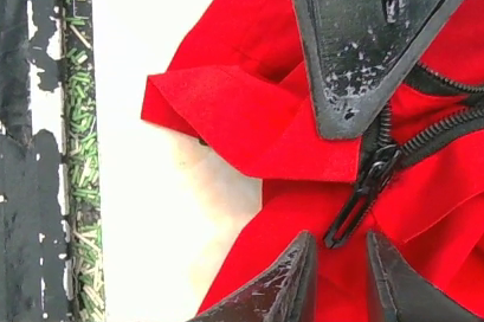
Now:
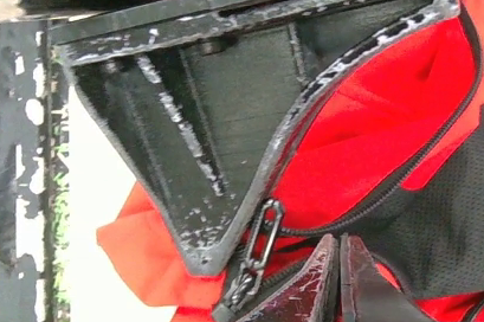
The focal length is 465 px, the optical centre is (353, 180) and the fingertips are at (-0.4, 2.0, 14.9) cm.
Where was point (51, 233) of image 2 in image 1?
[67, 118]
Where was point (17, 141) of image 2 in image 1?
out of view
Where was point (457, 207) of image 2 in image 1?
out of view
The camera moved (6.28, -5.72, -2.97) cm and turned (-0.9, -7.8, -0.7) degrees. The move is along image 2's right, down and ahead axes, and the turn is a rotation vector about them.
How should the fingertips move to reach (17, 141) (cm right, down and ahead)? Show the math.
Match in image 1: out of view, so can't triangulate
Estimated depth ≈ 22.2 cm
Right of the camera ≈ -16.3 cm
Down from the camera ≈ -1.9 cm
Offset = (right, down, depth) − fingertips = (-16.3, -1.9, 22.2) − (-0.4, 2.0, 14.9) = (-15.9, -3.9, 7.3) cm
Between the fingers? no
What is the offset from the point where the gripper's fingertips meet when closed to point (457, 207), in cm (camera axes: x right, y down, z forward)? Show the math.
Match in image 1: out of view, so can't triangulate
Estimated depth ≈ 23.6 cm
Right of the camera = (x − centre x) × depth ÷ focal length = (457 − 353) × 23.6 ÷ 465 = 5.3 cm
Down from the camera = (y − centre y) × depth ÷ focal length = (207 − 180) × 23.6 ÷ 465 = 1.4 cm
Offset = (right, down, depth) − fingertips = (5.3, 1.4, 23.6) − (-0.4, 2.0, 14.9) = (5.7, -0.6, 8.7) cm
Between the fingers? no
